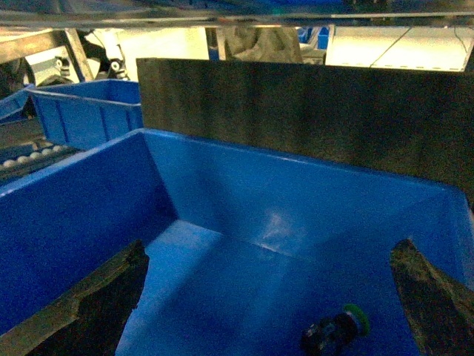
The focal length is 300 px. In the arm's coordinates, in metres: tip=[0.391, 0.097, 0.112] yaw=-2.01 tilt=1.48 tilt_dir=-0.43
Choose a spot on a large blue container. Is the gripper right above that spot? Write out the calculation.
Large blue container: at (262, 239)
Spot straight below the gripper: below the picture
Offset right in the picture ≈ -0.007 m
Offset up in the picture ≈ 0.263 m
Picture right, in the arm's axes = (cos(yaw), sin(yaw)) = (cos(-2.01), sin(-2.01)) = (-0.425, -0.905)
Picture up, in the arm's axes = (-sin(yaw), cos(yaw)) = (0.905, -0.425)
Move = offset right × picture right + offset up × picture up = -0.007 × (-0.425, -0.905) + 0.263 × (0.905, -0.425) = (0.241, -0.105) m
Goal = tip + move = (0.391, 0.097) + (0.241, -0.105) = (0.632, -0.008) m
Length of the move = √(0.241² + (-0.105)²) = 0.263 m
Lined up (within 0.02 m)? 0.263 ≥ 0.02, so no
